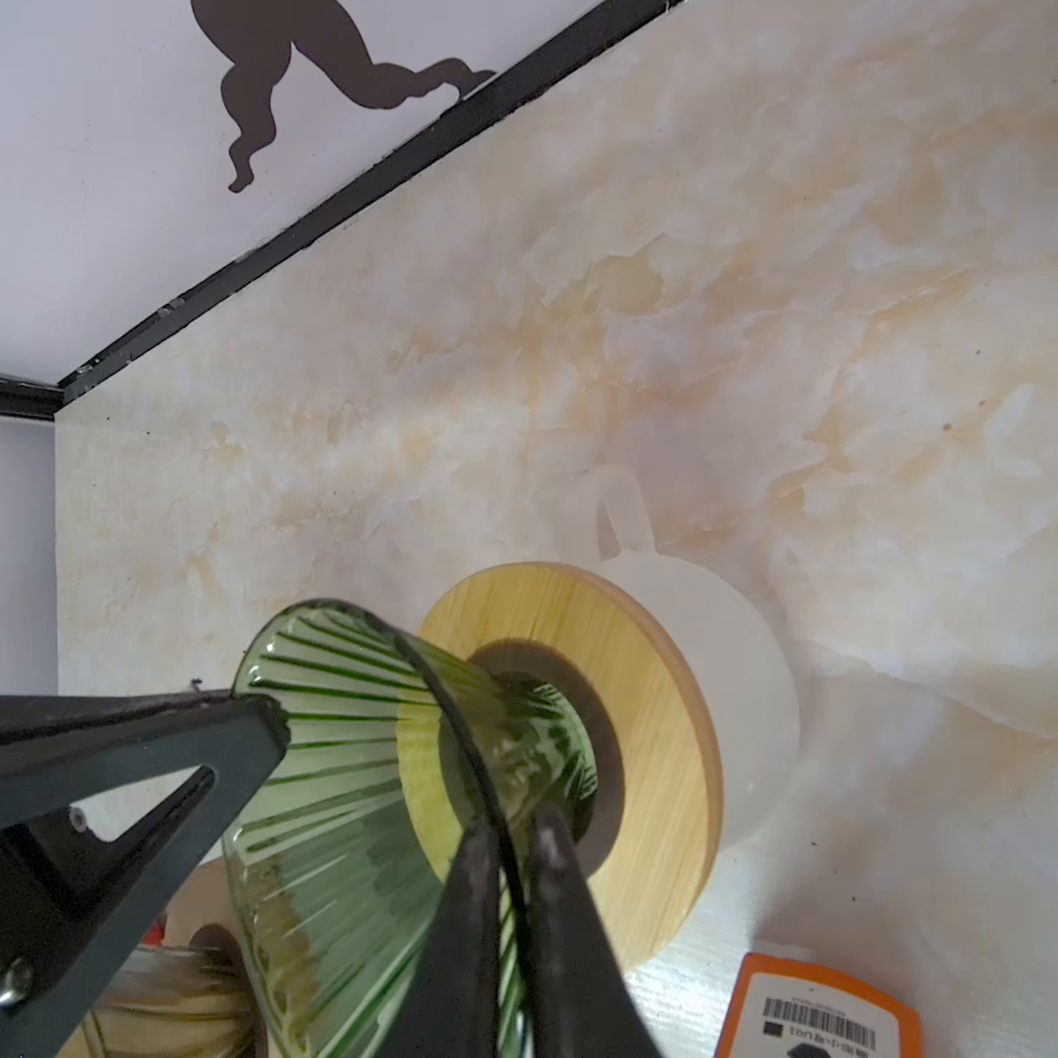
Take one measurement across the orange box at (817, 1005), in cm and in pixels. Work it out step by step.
Actual size: about 5.4 cm
Opposite edges: (730, 1005), (905, 1005)
Size in pixels = 905 - 730 = 175 px
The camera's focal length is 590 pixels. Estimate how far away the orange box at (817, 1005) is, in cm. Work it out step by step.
Depth = focal length * actual size / size in pixels = 590 * 5.4 / 175 = 18.2 cm
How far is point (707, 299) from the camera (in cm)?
23.4
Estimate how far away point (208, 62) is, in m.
0.32
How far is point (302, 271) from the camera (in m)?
0.39
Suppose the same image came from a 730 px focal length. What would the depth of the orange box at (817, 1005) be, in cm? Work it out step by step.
Depth = focal length * actual size / size in pixels = 730 * 5.4 / 175 = 22.5 cm
